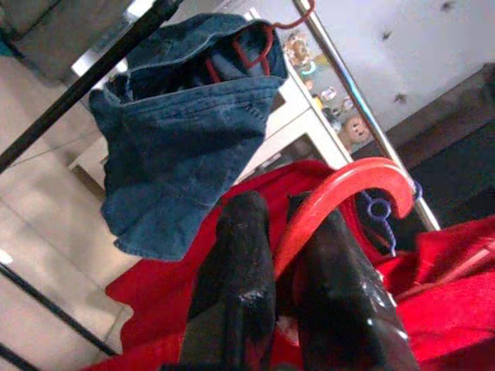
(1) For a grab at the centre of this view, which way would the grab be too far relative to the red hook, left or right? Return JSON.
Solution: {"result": "left"}
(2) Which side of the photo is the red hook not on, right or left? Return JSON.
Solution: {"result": "left"}
